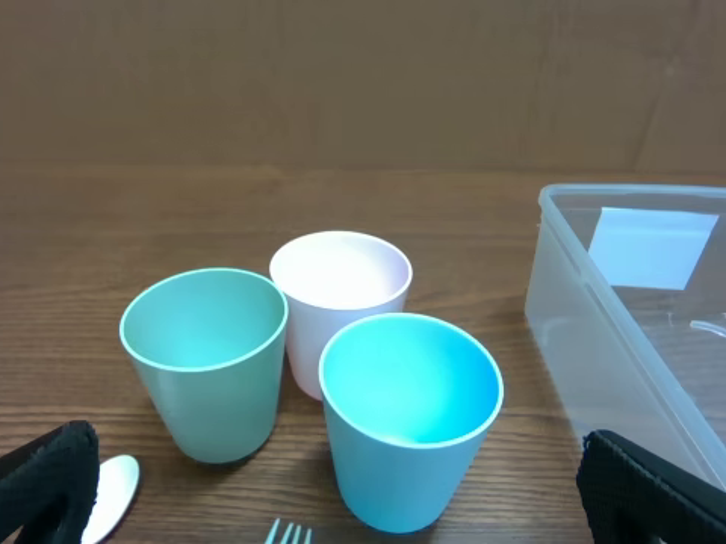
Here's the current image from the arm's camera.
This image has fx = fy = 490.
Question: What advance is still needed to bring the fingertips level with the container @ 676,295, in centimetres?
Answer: 25.2 centimetres

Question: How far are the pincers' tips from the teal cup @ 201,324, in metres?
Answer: 0.198 metres

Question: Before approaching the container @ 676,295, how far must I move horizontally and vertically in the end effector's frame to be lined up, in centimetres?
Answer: right 25.1 centimetres / down 10.4 centimetres

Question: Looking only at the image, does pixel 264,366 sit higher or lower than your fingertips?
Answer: higher

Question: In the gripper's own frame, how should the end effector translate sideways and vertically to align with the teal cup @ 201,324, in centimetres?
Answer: left 7.9 centimetres / down 7.5 centimetres

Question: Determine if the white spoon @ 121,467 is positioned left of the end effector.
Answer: yep

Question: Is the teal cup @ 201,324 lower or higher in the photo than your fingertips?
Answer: higher

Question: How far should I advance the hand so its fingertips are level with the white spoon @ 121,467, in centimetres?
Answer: 11.1 centimetres

